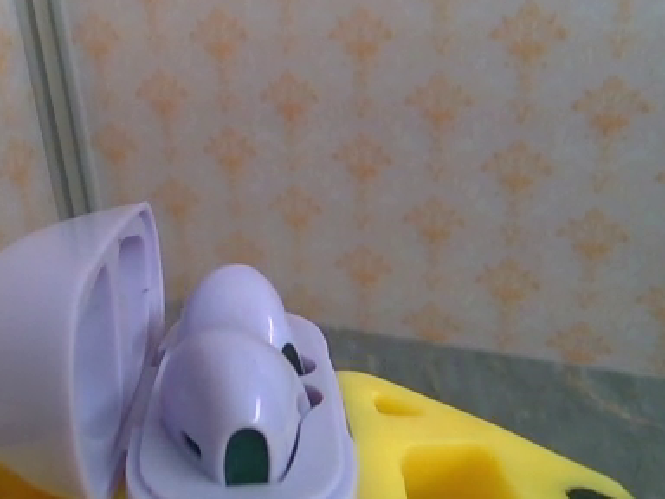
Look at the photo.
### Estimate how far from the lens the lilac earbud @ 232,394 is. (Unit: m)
Maybe 0.06 metres.

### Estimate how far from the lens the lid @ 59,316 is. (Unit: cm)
The camera is 6 centimetres from the lid @ 59,316.

